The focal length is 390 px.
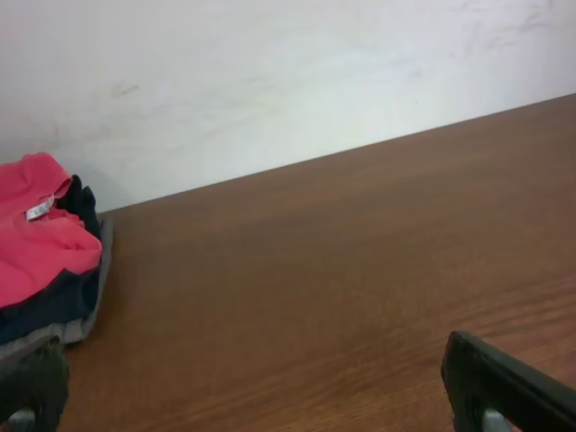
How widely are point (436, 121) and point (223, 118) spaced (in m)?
0.368

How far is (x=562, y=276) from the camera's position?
1.152 feet

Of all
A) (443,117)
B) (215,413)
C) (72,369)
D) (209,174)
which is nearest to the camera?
(215,413)

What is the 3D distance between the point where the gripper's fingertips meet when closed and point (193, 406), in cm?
22.3

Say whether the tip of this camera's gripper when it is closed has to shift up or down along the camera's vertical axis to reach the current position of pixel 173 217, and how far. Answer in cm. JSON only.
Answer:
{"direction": "up", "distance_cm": 3.1}

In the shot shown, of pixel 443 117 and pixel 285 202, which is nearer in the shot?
pixel 285 202

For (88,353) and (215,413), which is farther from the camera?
(88,353)

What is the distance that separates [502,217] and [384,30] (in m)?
0.332

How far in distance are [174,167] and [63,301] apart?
30.4 centimetres

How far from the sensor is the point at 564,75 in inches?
28.31

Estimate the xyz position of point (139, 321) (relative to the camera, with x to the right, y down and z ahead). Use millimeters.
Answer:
(-145, 102, 368)

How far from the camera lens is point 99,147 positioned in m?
0.553

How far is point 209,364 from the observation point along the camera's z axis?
31.2 cm

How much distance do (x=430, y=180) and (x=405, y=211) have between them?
0.089 m

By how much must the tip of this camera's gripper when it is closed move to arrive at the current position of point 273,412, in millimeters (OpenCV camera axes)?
(-3, 103, 175)

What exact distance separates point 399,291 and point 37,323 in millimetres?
326

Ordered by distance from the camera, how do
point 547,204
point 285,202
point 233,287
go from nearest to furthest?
point 233,287 < point 547,204 < point 285,202

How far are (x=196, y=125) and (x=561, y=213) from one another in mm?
471

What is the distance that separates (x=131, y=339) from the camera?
1.138 ft

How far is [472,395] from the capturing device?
8.6 centimetres

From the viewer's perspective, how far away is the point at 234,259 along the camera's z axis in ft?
1.434

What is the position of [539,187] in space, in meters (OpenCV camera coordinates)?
(0.297, -0.034, 0.483)

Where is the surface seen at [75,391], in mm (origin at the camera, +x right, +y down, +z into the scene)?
(-174, 144, 303)

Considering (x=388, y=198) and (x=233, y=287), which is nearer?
(x=233, y=287)

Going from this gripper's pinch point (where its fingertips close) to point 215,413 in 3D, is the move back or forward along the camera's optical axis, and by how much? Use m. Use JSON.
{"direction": "forward", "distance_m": 0.179}

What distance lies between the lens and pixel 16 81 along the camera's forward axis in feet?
1.593

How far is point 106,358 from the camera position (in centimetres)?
33.0
